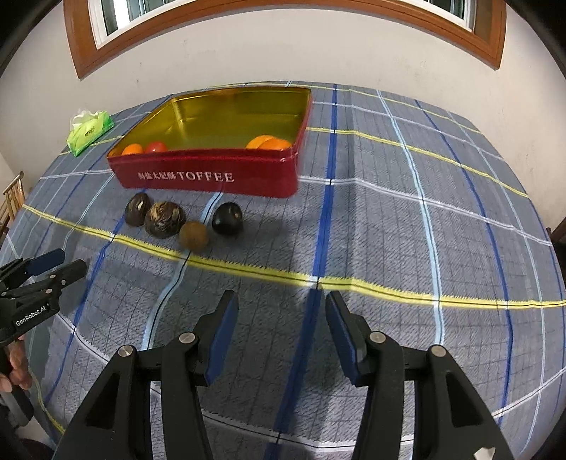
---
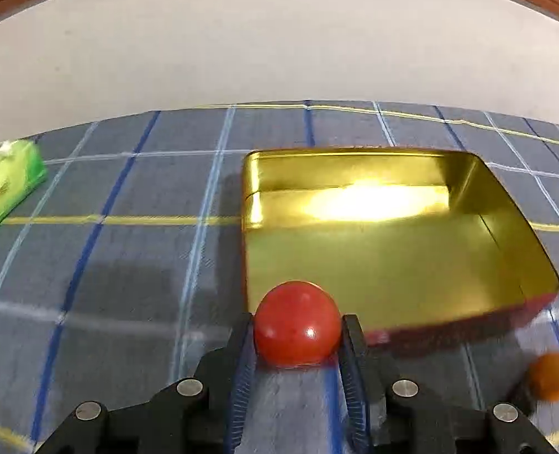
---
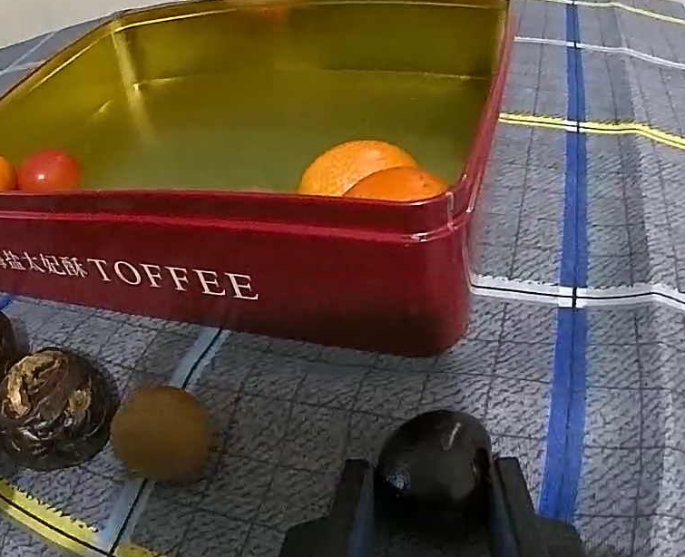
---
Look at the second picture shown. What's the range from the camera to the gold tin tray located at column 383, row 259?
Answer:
10.6 inches
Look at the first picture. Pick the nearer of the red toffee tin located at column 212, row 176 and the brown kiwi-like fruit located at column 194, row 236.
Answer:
the brown kiwi-like fruit
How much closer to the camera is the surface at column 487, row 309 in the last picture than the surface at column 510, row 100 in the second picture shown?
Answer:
16.7 inches
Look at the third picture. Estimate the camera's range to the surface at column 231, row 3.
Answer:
10.8 inches
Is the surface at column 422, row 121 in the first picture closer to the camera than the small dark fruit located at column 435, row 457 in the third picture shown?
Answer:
no
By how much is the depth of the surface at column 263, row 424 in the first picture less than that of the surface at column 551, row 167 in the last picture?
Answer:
4.4 inches
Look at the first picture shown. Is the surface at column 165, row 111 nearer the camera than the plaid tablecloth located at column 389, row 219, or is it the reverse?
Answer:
the plaid tablecloth located at column 389, row 219
